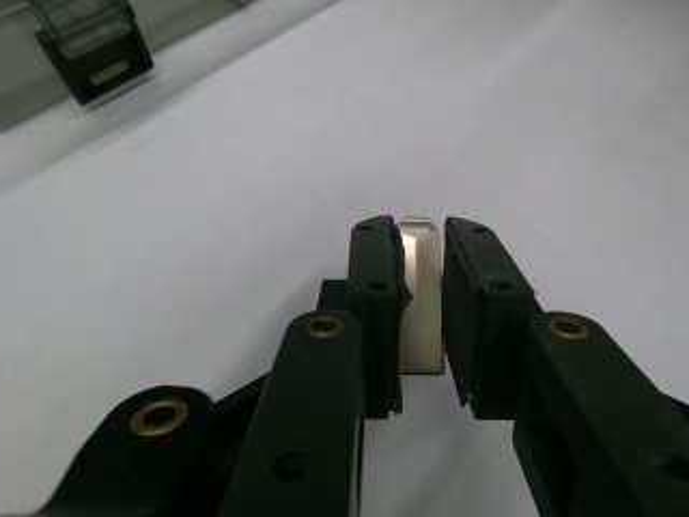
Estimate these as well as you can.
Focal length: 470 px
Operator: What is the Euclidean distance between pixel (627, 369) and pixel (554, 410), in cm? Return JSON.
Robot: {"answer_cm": 1.1}
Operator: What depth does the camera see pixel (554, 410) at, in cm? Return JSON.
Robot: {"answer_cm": 6.1}
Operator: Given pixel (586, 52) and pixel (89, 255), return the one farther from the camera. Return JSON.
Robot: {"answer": "pixel (586, 52)"}
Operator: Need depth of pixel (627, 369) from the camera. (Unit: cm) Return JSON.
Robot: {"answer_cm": 6.0}
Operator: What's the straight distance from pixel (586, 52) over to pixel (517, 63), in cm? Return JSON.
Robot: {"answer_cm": 3.3}
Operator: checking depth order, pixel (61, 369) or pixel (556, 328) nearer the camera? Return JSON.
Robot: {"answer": "pixel (556, 328)"}
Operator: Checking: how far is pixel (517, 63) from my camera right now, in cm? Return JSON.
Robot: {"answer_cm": 17.6}
